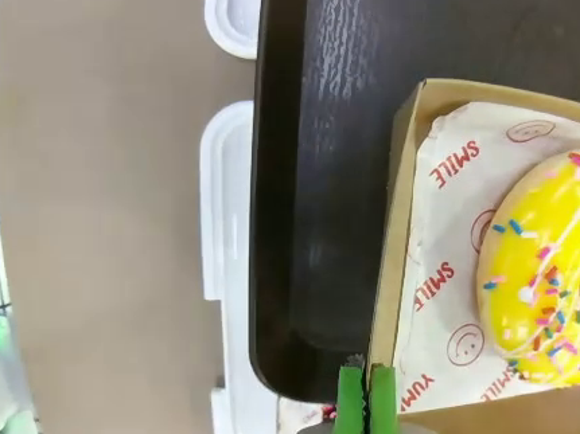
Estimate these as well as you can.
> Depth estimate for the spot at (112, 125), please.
0.444 m
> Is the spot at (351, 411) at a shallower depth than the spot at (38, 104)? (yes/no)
yes
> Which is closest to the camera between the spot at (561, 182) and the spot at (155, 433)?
the spot at (561, 182)
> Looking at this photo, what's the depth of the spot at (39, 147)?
0.451 m
